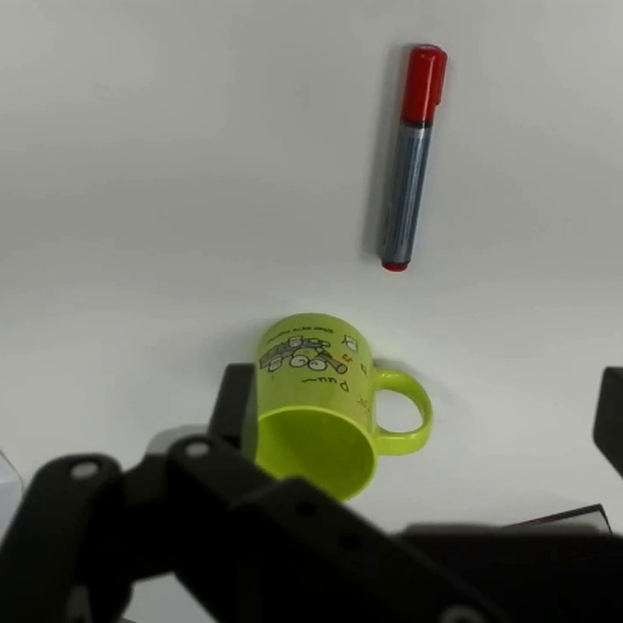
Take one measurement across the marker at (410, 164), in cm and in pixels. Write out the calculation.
True size ≈ 12.9 cm
Opposite edges: (394, 270), (430, 45)
Size in pixels = √((430 - 394)² + (270 - 45)²) = 228 px
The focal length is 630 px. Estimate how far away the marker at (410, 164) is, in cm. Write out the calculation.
Distance from the camera = focal length × true size / size in pixels = 630 × 12.9 / 228 = 35.6 cm
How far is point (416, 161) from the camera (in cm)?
35.3
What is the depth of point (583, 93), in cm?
34.4
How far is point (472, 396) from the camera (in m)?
0.465
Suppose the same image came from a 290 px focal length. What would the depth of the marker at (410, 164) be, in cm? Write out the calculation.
Distance from the camera = focal length × true size / size in pixels = 290 × 12.9 / 228 = 16.4 cm
